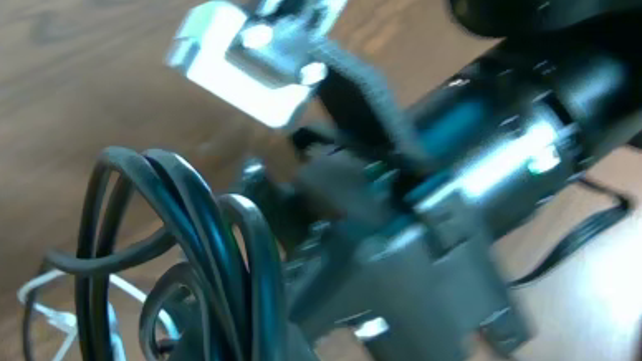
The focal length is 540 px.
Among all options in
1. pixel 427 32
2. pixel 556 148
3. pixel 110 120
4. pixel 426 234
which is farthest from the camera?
pixel 427 32

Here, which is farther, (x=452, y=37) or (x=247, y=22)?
(x=452, y=37)

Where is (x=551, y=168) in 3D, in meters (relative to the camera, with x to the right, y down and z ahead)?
(0.070, -0.004, 0.178)

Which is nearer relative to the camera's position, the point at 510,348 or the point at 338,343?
the point at 510,348

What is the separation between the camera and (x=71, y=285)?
39.1cm

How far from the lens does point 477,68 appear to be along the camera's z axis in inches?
7.78

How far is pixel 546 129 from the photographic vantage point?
177 millimetres

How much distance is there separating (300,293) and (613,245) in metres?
0.562

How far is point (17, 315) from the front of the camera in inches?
14.37

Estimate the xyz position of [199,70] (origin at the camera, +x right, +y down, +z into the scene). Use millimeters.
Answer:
(-34, -30, 144)

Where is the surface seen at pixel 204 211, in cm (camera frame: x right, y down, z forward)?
(-1.9, 0.5, 8.6)

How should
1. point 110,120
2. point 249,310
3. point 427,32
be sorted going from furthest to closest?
point 427,32
point 110,120
point 249,310

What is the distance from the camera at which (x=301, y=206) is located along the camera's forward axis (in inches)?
8.52

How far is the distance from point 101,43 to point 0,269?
0.271 meters

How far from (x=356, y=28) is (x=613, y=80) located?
0.544 m

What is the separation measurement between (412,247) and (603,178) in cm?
61.3

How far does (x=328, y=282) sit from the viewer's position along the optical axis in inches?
5.36

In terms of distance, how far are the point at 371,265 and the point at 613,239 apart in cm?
56.6

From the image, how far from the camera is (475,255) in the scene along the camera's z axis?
0.485 ft

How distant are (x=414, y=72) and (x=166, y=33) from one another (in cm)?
30.5

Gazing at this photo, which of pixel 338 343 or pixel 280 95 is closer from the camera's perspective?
pixel 280 95

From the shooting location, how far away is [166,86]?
0.538 m

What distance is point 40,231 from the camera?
1.331 feet
